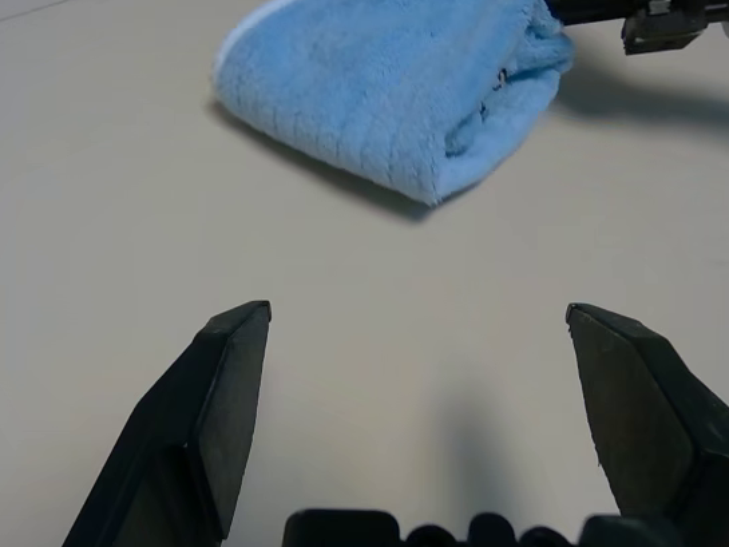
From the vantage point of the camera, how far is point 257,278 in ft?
0.660

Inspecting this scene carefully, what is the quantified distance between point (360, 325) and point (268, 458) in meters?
0.057

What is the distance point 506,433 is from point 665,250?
129mm

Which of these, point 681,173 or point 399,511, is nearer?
point 399,511

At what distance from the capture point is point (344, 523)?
0.065 m

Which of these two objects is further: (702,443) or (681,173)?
(681,173)

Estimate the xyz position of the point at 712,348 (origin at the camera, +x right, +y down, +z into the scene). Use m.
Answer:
(0.133, 0.029, 0.199)

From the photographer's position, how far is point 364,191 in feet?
0.791

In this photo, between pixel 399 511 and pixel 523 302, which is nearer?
pixel 399 511

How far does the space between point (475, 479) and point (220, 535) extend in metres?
0.095

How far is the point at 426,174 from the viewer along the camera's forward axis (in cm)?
21.4

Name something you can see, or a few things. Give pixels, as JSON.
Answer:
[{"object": "folded towel", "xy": [389, 71]}, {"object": "bare table", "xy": [62, 210]}]

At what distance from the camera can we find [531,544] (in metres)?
0.062

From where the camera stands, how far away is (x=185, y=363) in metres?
0.086

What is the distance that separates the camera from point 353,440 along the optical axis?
0.161 metres

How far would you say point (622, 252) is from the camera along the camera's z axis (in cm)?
23.1

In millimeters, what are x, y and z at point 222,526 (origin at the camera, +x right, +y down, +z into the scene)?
(-22, 39, 82)
